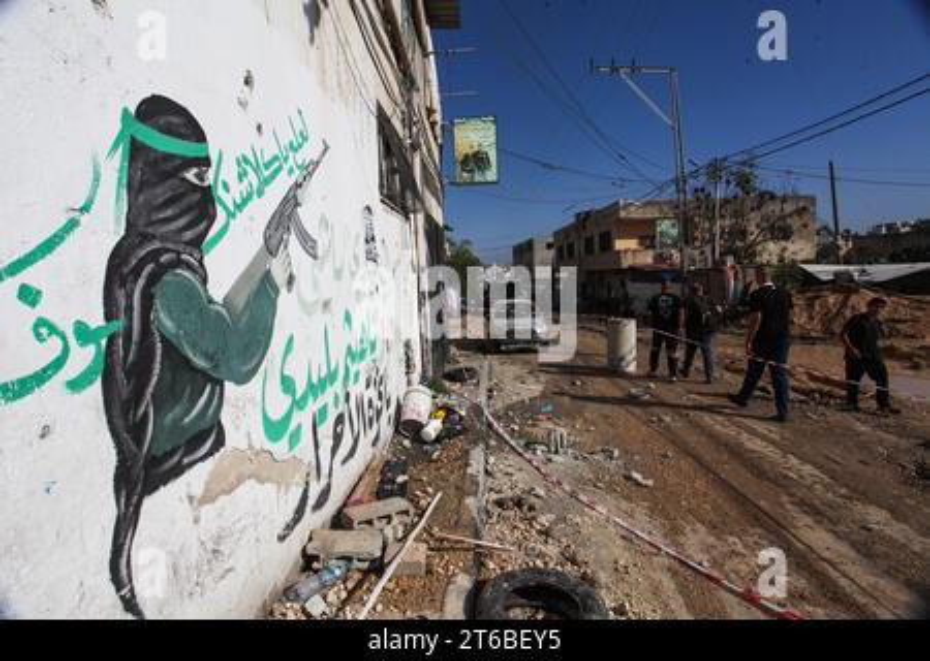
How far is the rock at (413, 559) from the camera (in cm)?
297.7
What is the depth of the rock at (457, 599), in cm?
280.4
